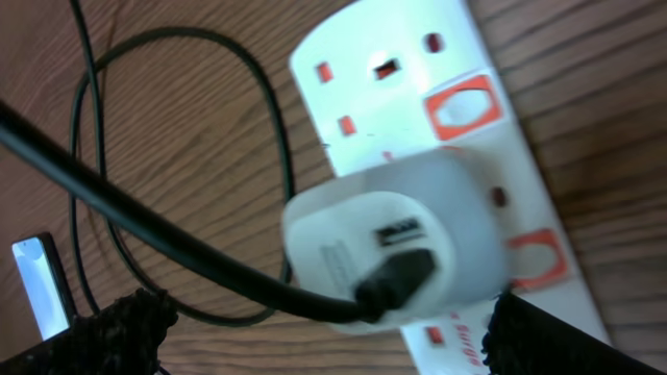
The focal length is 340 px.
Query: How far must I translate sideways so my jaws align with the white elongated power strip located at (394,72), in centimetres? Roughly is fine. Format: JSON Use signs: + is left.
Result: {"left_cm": -2}
